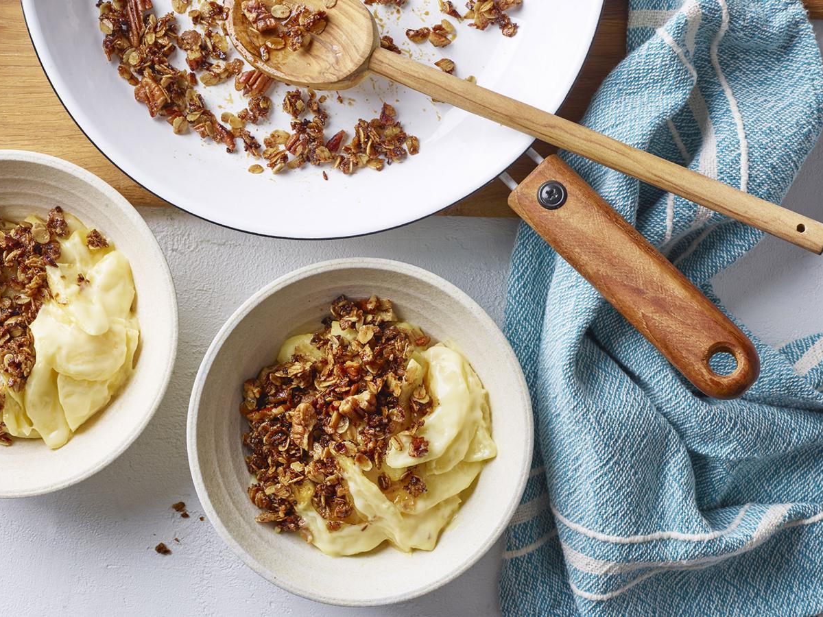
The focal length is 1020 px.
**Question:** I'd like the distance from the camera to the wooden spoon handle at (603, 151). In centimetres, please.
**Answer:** 44 centimetres

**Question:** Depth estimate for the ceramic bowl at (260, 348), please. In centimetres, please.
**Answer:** 48 centimetres

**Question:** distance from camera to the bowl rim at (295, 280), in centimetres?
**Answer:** 45 centimetres

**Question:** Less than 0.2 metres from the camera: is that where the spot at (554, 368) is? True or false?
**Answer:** False

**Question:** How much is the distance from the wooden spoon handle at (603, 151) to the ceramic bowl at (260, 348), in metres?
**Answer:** 0.18 metres

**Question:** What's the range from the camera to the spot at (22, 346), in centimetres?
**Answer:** 46 centimetres

